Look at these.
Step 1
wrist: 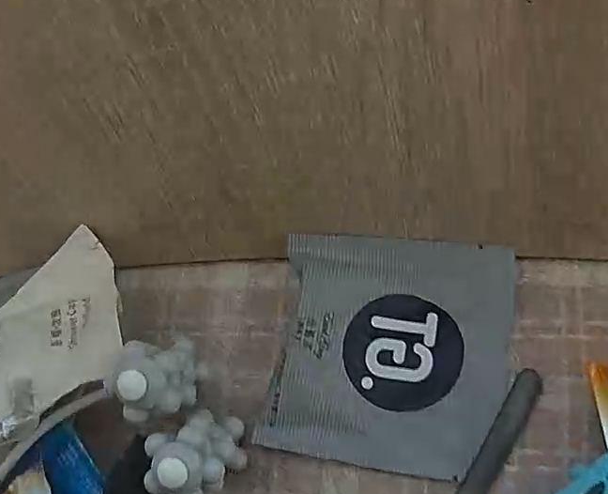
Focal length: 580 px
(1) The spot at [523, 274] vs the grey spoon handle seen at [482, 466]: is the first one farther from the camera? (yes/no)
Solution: Yes.
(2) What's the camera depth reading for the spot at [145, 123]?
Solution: 0.19 metres or so.
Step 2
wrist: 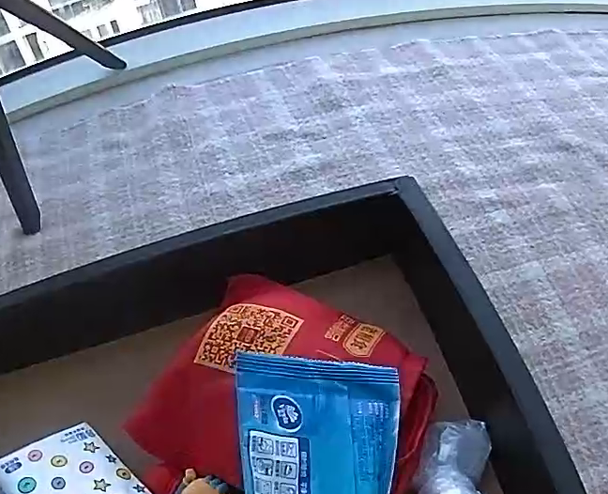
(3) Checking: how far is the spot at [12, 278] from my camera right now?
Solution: I'd estimate 0.32 metres.
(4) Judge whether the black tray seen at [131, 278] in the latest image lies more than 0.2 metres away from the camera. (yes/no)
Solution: Yes.
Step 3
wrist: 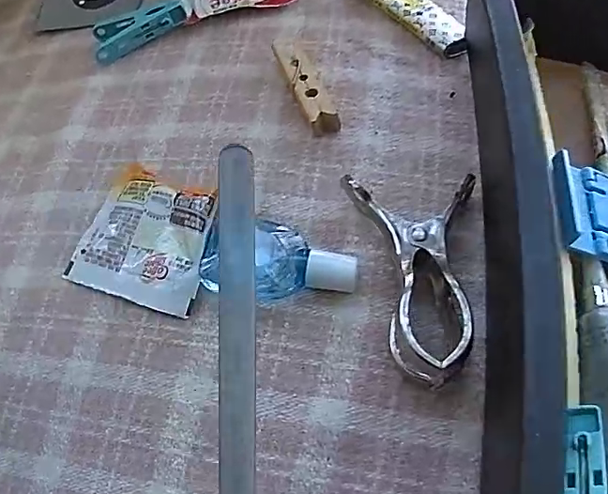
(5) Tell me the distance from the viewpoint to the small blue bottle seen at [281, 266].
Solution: Depth: 0.20 metres.
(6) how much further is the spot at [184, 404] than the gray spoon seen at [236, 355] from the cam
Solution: Around 0.07 metres deeper.
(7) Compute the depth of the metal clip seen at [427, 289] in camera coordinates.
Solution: 0.20 metres.
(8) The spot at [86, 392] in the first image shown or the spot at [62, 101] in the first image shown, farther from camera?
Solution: That would be the spot at [62, 101] in the first image shown.
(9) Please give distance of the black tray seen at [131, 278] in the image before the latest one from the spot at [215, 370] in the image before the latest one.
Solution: Around 0.07 metres.
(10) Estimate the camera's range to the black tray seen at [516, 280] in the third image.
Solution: It's roughly 0.15 metres from the lens.
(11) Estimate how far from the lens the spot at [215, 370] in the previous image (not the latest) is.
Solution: About 0.23 metres from the camera.
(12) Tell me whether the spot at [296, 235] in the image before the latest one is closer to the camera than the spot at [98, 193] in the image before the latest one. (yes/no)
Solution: Yes.
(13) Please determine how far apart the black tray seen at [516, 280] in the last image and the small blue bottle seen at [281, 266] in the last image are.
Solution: Straight line: 0.08 metres.
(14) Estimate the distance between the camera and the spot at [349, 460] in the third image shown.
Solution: Looks like 0.17 metres.
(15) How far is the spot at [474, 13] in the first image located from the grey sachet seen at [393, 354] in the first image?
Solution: Best guess: 0.10 metres.
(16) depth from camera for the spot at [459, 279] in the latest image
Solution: Its depth is about 0.20 metres.
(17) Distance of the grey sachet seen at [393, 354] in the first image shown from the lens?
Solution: Its depth is about 0.16 metres.
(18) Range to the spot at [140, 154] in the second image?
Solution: Estimated at 0.38 metres.
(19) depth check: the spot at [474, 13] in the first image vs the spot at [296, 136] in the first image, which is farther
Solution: The spot at [296, 136] in the first image, by depth.
